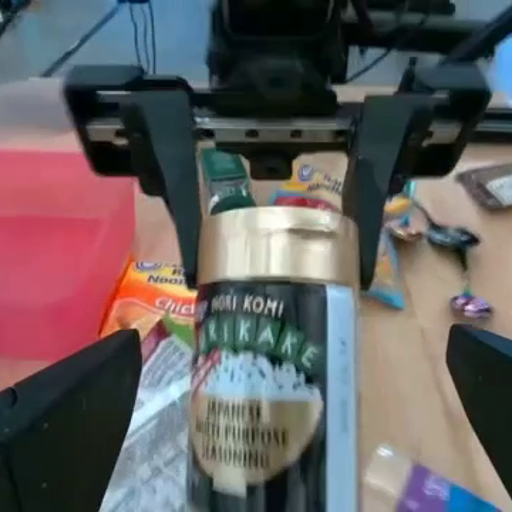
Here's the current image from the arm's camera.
Would the jaws have to travel up or down in the wrist-cam image to be aimed directly at the jar at (266, 384)? -> down
Where does the jar at (266, 384) sit laterally compared with the fingertips in mm? -> left 5 millimetres
In the approach direction, what's the distance between the fingertips and the jar at (266, 384) in mm? -> about 19 millimetres
